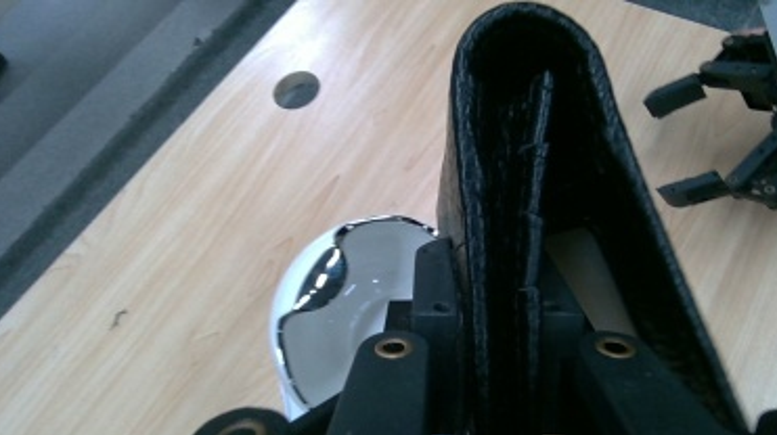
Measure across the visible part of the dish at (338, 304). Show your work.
Real span: about 11.6 cm
Opposite edges: (279, 373), (403, 215)
Span in pixels = sqrt((403 - 279)^2 + (373 - 215)^2) = 201 px
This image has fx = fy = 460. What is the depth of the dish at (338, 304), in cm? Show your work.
Depth = focal length * real span / span in pixels = 460 * 11.6 / 201 = 26.5 cm
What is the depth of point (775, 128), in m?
0.289
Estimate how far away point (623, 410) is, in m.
0.058
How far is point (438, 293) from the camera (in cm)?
8.4
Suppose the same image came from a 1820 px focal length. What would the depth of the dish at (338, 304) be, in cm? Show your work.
Depth = focal length * real span / span in pixels = 1820 * 11.6 / 201 = 105.0 cm
